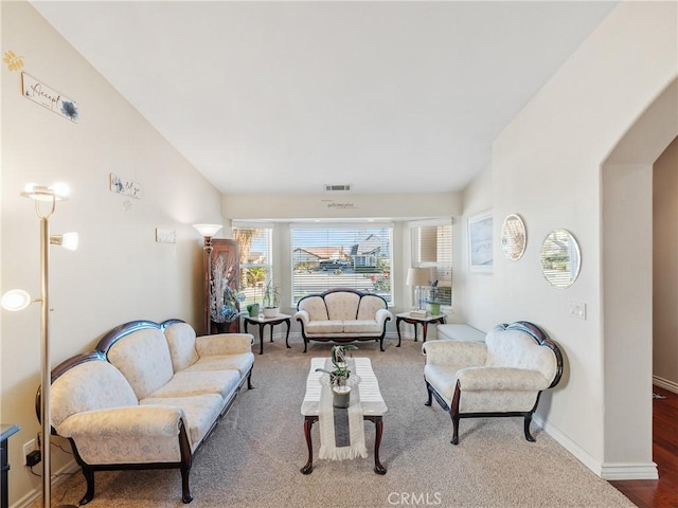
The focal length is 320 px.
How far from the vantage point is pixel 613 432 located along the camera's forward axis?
7.00 ft

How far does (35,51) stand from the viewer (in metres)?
2.03

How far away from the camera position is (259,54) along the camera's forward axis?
2.48 m

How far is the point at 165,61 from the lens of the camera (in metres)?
2.50

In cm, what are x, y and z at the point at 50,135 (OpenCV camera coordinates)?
(-195, -80, 214)

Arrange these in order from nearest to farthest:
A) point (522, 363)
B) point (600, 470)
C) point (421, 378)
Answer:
point (600, 470)
point (522, 363)
point (421, 378)

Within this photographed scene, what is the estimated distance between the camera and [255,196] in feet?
17.9

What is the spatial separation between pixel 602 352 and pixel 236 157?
165 inches

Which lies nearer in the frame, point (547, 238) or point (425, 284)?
point (547, 238)

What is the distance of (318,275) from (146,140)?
372 cm

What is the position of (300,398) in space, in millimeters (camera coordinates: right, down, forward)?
(-415, 1551, 3400)

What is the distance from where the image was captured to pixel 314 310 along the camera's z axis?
5.62m

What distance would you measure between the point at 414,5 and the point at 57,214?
9.19ft

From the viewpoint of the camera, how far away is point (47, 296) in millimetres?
1704

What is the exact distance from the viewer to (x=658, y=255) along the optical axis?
352 cm

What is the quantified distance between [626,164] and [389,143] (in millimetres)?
2322

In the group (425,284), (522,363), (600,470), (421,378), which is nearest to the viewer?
(600,470)

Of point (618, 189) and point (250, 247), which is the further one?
point (250, 247)

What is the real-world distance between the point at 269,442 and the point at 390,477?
1011 millimetres

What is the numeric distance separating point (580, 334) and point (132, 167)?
13.4ft

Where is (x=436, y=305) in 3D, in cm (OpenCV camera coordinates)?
(167, 88, 540)

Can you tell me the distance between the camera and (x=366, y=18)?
2.17 metres
